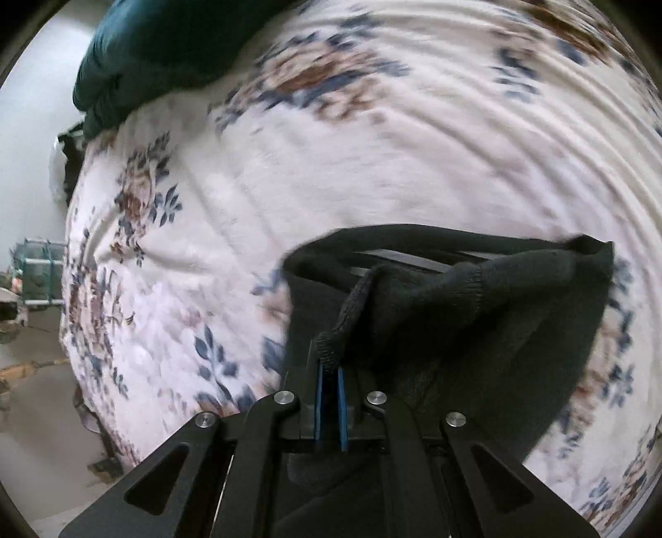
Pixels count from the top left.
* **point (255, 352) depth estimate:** 7.2 inches
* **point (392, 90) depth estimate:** 5.8 inches
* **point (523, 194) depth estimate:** 4.9 inches
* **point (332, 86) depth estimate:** 6.3 inches
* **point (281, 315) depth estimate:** 7.0 inches
